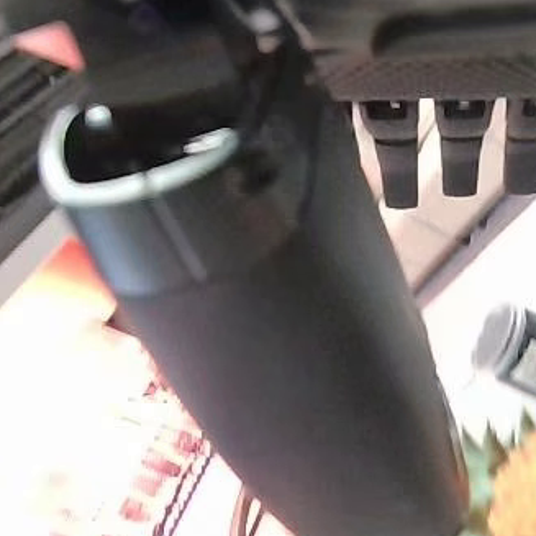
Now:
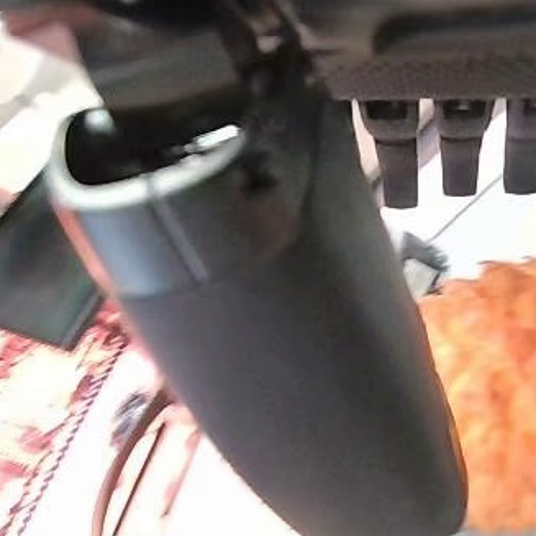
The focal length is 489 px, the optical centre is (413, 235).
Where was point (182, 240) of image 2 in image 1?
on the gripper
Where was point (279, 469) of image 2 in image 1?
on the gripper
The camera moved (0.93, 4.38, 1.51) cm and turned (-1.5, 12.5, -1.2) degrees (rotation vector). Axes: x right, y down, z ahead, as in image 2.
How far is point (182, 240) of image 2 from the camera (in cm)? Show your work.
Match in image 1: it moves with the camera, so can't triangulate
Estimated depth ≈ 4.4 cm
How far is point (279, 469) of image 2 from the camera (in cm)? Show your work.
Match in image 1: it moves with the camera, so can't triangulate
Estimated depth ≈ 6.5 cm
